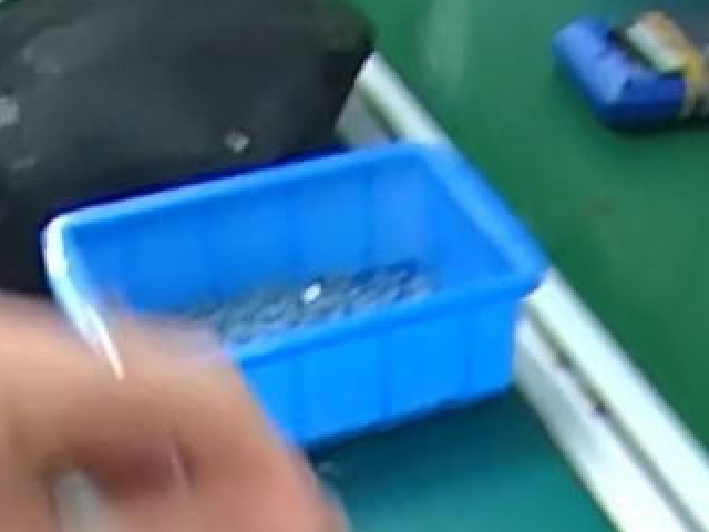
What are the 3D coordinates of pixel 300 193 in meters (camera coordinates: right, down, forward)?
(-0.020, -0.026, 0.501)

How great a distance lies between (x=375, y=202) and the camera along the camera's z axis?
0.514m

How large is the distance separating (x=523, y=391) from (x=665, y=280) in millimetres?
666

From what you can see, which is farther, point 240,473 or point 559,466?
point 559,466

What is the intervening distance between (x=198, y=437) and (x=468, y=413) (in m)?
0.237

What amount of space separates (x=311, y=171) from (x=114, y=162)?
0.070 meters

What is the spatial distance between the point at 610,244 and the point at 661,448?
0.483m

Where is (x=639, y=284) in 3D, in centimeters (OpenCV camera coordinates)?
(23.8, 1.5, 111.2)

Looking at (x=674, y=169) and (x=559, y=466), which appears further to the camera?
(x=674, y=169)

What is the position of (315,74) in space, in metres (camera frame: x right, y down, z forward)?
(-0.016, -0.079, 0.559)

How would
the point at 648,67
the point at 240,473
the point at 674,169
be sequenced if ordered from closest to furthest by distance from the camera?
the point at 240,473 < the point at 648,67 < the point at 674,169

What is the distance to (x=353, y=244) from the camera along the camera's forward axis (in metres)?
0.519

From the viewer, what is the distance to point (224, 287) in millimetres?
493

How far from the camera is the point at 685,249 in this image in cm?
106.9

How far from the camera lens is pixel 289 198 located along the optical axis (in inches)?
19.65

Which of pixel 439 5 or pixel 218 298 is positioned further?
pixel 439 5

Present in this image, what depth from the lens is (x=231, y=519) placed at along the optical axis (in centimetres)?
24.1

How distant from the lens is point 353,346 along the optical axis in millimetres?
415

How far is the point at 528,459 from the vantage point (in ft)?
1.501

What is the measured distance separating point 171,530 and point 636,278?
90.1 centimetres

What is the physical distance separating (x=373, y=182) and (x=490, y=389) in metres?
0.092

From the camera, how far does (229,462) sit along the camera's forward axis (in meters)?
0.240

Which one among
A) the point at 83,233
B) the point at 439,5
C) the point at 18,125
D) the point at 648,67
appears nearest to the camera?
the point at 83,233
